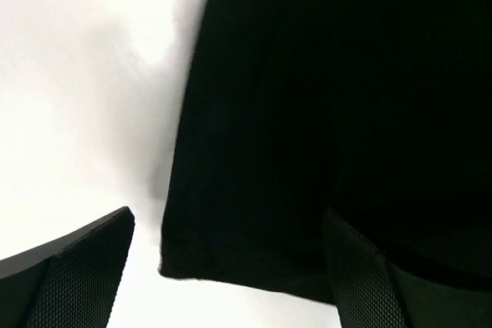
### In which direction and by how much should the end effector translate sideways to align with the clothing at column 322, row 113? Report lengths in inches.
1.5 in to the right.

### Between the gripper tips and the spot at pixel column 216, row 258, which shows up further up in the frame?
The gripper tips.

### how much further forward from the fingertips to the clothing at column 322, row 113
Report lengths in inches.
0.6 in.

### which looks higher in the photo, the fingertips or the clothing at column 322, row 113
The clothing at column 322, row 113.

